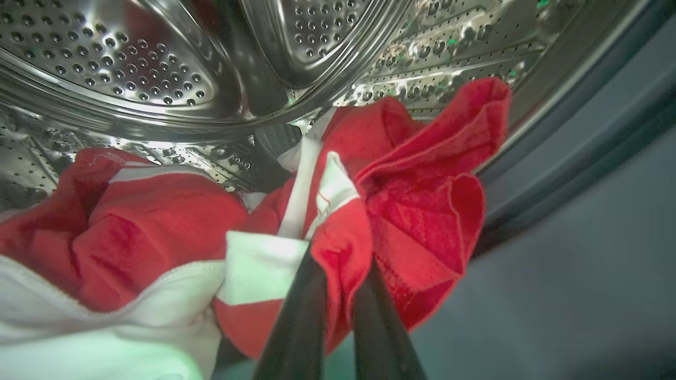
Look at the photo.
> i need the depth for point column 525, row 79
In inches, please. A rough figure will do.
approx. 8 inches
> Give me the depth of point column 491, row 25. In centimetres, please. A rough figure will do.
approx. 23 centimetres
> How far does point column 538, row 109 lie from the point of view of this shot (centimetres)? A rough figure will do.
approx. 18 centimetres
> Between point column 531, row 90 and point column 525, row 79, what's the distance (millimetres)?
approx. 17 millimetres
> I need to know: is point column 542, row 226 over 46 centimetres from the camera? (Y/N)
N
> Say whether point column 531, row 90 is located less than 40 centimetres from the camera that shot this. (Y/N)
Y
